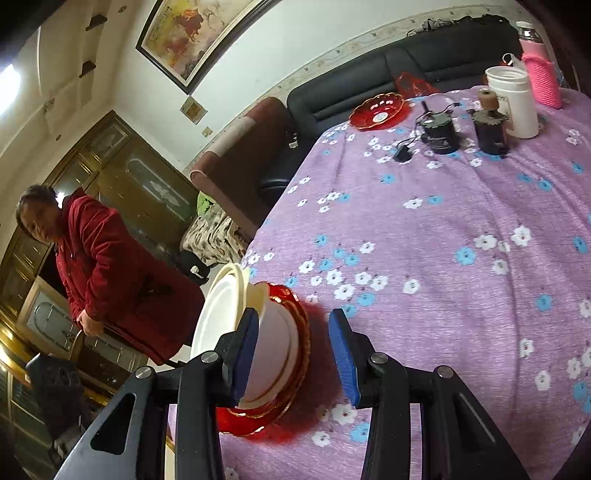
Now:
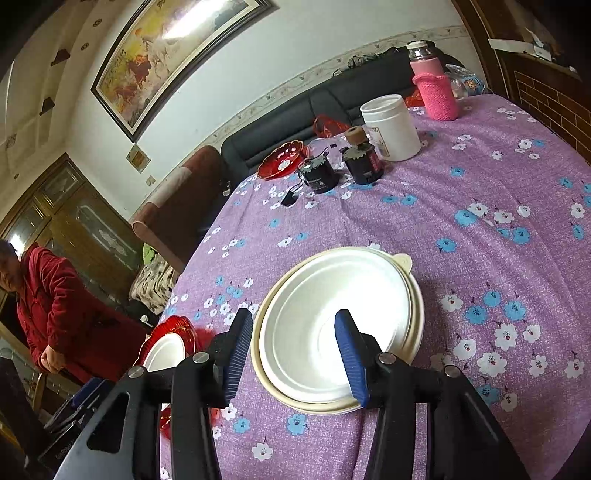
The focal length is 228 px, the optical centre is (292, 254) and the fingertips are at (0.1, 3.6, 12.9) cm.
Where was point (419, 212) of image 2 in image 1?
[555, 201]
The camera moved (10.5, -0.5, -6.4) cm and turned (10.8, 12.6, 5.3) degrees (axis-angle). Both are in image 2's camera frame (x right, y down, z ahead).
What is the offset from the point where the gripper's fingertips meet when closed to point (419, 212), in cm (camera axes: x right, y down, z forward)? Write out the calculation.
Same point in image 1: (555, 201)
Lens distortion: too large to triangulate
Estimated depth ≈ 25.2 cm
Right of the camera ≈ 16.1 cm
Down from the camera ≈ -5.4 cm
From the fingertips = (right, down, depth) − fingertips = (16.1, -5.4, 25.2) − (0.1, 3.6, 12.9) = (16.0, -9.0, 12.3) cm
Between the fingers? no
